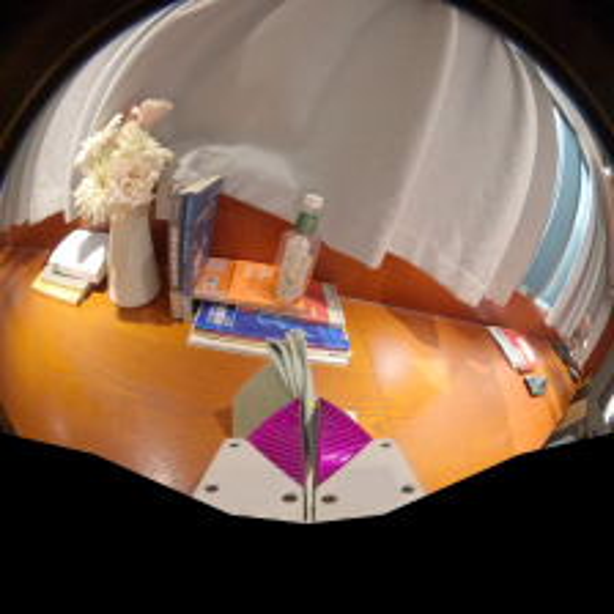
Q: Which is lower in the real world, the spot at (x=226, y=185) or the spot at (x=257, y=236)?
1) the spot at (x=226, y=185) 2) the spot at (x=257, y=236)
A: 2) the spot at (x=257, y=236)
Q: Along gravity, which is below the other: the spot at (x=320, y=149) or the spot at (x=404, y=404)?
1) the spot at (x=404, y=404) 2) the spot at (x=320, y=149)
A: 1) the spot at (x=404, y=404)
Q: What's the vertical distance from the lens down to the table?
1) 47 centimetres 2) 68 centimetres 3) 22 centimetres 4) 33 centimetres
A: 4) 33 centimetres
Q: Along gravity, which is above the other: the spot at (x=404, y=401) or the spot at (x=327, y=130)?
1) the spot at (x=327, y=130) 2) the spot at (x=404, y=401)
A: 1) the spot at (x=327, y=130)
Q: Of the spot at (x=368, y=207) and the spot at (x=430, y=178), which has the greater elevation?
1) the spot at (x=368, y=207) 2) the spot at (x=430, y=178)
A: 2) the spot at (x=430, y=178)
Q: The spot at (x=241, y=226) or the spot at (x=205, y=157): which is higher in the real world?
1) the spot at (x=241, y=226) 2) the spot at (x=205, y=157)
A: 2) the spot at (x=205, y=157)
